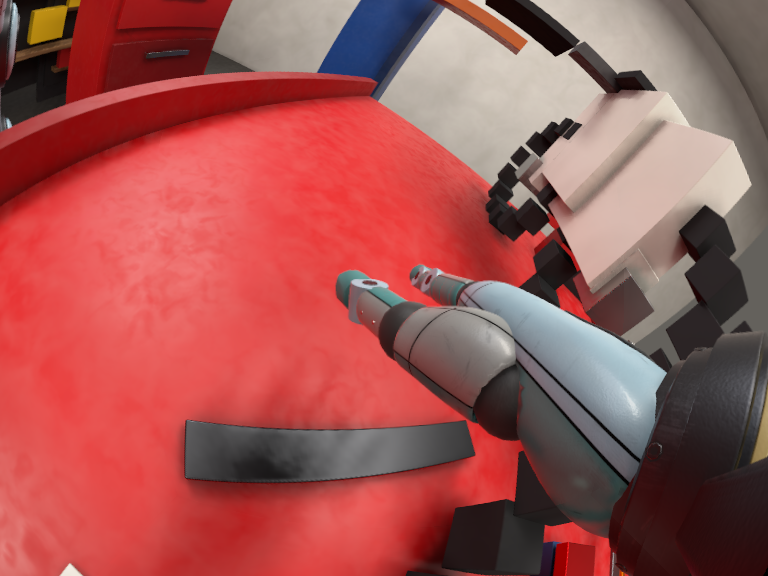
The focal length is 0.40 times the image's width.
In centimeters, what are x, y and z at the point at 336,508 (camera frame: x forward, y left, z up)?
(23.0, 4.4, -20.4)

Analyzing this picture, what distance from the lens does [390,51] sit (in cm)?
155.1

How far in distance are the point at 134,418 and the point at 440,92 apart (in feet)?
11.770

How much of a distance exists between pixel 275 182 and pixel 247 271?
0.208 meters

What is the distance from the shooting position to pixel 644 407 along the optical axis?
43 millimetres

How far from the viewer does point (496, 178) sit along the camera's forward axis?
10.599 feet

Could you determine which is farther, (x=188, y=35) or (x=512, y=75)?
(x=512, y=75)

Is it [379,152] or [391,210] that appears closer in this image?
[391,210]

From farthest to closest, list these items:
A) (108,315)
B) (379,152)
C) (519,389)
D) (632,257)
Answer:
(379,152) > (632,257) > (108,315) > (519,389)

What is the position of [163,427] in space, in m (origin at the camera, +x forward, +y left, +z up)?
(0.192, 0.186, -0.118)

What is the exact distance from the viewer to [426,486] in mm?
290

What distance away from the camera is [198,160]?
1.322ft

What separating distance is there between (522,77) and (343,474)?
360.3cm

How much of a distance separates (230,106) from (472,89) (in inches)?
121.54

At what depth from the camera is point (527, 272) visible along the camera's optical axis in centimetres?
87.9

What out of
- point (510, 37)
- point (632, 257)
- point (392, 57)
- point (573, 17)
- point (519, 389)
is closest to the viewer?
point (519, 389)

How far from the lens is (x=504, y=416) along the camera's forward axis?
7.6 centimetres

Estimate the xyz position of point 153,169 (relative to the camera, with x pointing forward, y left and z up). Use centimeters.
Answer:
(33.9, 34.1, 17.5)

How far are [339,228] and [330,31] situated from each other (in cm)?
368.5

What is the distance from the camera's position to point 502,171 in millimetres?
1062

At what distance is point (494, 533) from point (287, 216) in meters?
0.472

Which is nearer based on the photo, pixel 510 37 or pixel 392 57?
pixel 510 37

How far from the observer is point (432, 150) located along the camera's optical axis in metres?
1.161
